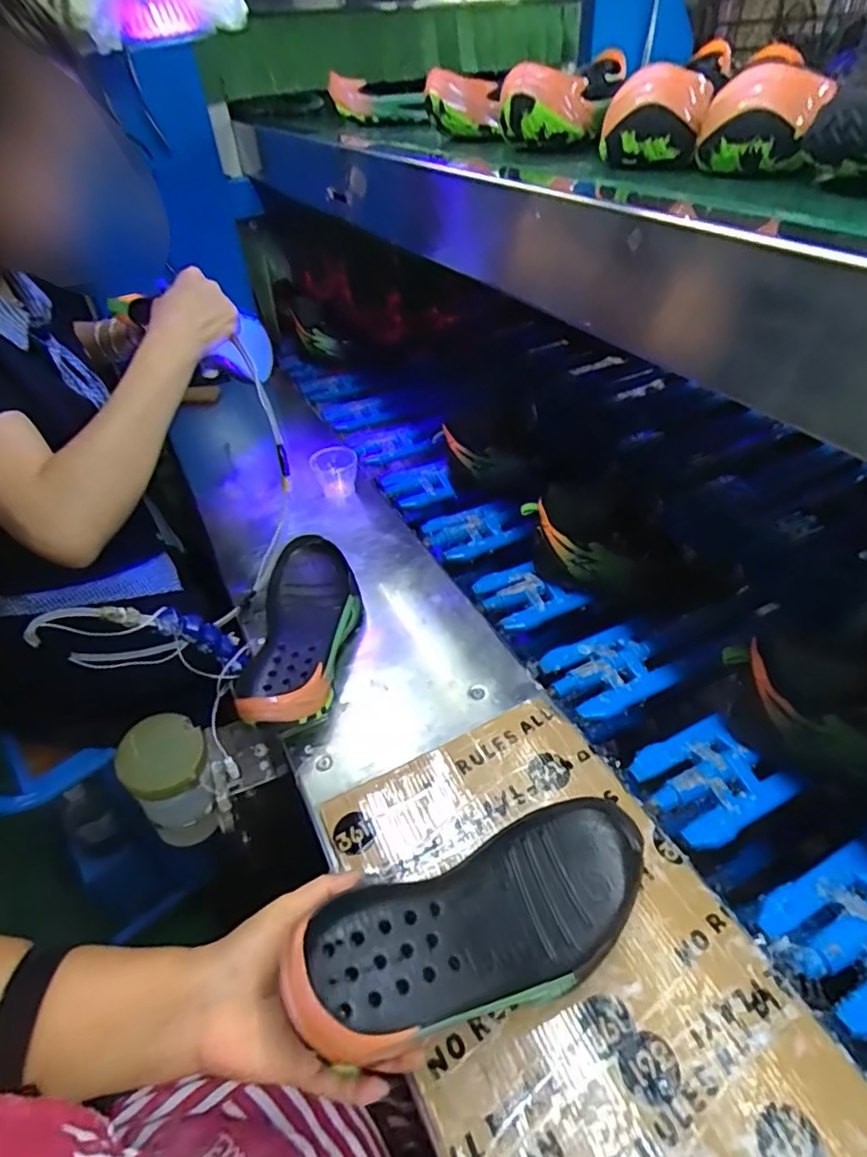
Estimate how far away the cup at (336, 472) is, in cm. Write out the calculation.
Opposite edges: (333, 445), (333, 499)
Physical size ≈ 7.3 cm
Size in the image = 499 − 445 = 54 px
Focal length ≈ 600 px
Depth = focal length × physical size ÷ size in the image = 600 × 7.3 ÷ 54 = 81.1 cm
